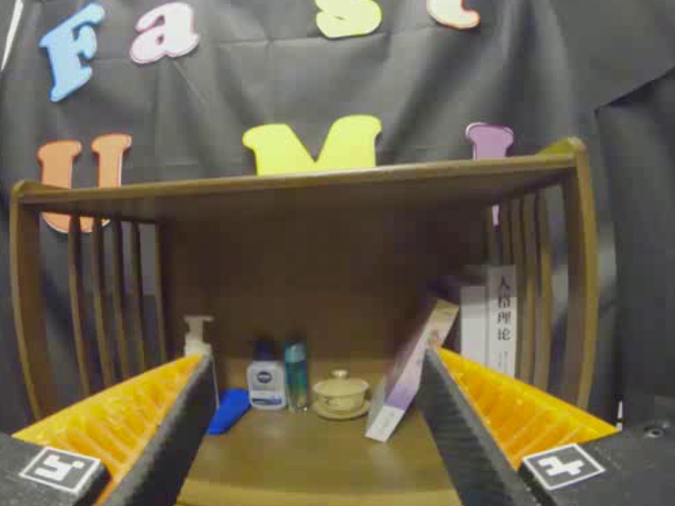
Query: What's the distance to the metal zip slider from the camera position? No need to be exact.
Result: Not found.
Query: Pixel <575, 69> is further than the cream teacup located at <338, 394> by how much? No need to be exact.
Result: 14 inches.
